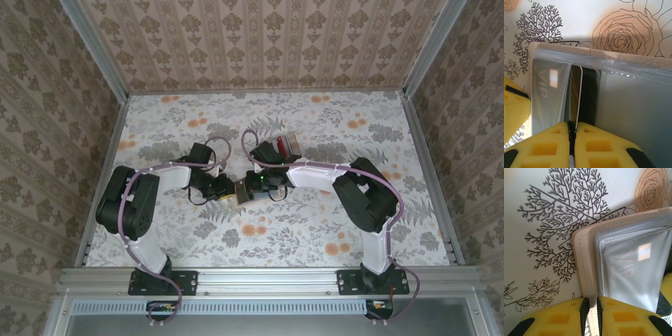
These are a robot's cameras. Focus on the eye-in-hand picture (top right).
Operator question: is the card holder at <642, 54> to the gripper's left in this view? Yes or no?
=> no
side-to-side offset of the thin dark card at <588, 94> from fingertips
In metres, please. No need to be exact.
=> 0.01 metres right
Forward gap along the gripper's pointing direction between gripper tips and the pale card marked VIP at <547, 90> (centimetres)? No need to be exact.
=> 3 centimetres
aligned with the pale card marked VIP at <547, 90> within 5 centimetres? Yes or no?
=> yes
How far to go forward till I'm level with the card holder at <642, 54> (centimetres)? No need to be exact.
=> 2 centimetres
